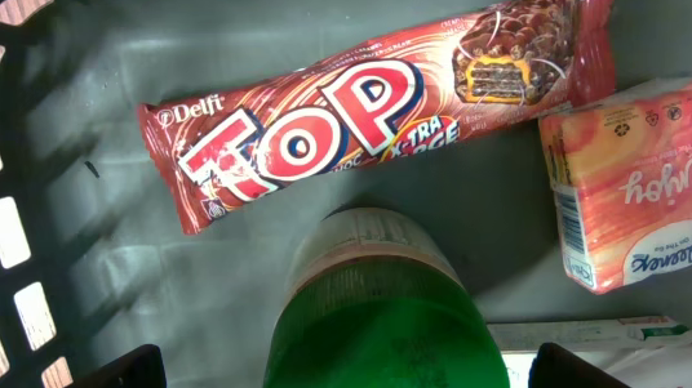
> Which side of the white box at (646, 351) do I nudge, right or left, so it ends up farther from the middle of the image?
left
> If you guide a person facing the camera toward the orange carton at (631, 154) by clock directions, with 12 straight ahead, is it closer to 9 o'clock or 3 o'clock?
9 o'clock
